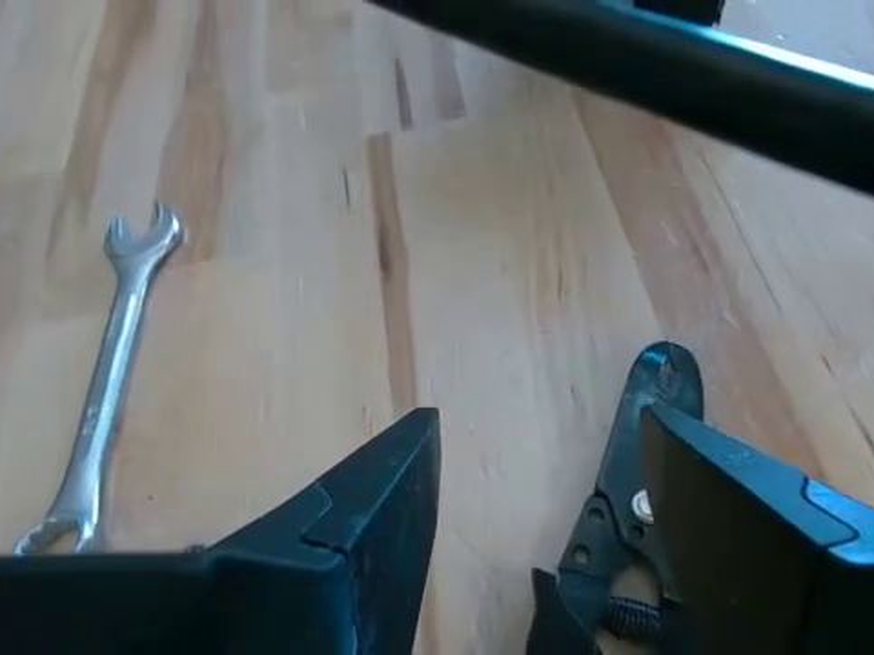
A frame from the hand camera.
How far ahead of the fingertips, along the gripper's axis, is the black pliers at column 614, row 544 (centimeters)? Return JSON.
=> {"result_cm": 2.7}
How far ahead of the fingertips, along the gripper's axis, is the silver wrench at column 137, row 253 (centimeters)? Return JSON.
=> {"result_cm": 12.3}
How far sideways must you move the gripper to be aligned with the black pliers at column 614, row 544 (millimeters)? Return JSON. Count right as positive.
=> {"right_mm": 22}
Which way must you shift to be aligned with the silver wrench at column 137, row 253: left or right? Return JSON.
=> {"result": "left"}
